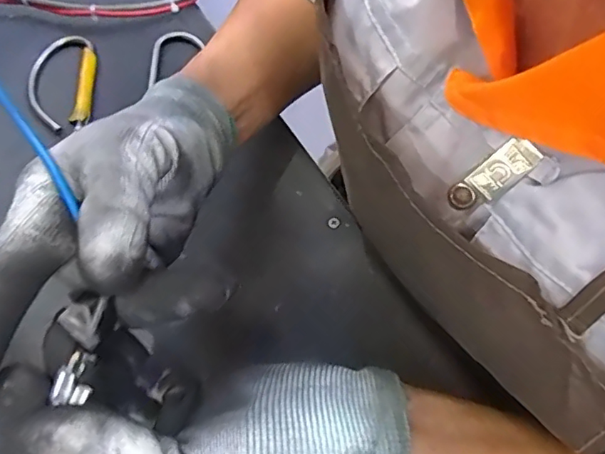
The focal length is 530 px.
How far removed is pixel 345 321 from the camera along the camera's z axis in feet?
1.08

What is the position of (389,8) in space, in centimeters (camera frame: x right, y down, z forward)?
(3.4, -8.4, 20.4)

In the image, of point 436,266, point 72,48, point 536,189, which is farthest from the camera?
point 72,48

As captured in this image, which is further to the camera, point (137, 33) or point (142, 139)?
point (137, 33)

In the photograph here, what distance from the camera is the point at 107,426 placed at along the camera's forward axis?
0.625 ft

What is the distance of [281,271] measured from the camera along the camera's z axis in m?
0.35

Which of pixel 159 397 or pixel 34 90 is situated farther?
pixel 34 90

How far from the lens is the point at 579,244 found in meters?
0.16

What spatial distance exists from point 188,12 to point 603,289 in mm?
393

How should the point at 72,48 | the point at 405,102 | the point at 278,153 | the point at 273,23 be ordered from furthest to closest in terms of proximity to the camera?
1. the point at 72,48
2. the point at 278,153
3. the point at 273,23
4. the point at 405,102

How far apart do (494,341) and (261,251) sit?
19.1 centimetres

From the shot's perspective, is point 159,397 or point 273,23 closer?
point 159,397

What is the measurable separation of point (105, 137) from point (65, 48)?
9.89 inches

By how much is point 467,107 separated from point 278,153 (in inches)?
9.27

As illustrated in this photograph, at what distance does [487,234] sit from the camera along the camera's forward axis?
0.604 feet

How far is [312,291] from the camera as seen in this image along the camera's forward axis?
0.34m

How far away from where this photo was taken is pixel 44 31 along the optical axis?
438 millimetres

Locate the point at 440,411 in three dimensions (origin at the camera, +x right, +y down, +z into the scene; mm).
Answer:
(57, 77, 217)

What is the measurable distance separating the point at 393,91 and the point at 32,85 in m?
0.33

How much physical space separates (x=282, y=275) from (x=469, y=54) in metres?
0.19

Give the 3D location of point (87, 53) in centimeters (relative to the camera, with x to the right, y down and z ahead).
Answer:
(-16.6, -13.5, 42.4)

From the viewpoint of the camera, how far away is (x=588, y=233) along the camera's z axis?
0.15 meters

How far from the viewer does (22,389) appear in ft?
0.66
